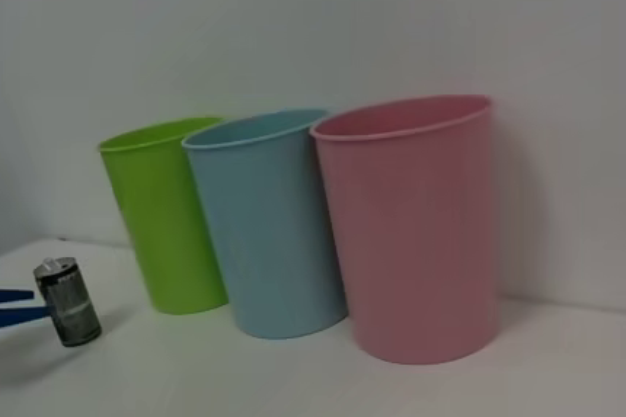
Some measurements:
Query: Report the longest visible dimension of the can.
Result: 10.9 cm.
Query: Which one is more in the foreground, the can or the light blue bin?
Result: The light blue bin.
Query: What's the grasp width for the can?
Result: 4.7 cm.
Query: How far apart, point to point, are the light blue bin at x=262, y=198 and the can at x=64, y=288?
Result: 27.9 cm.
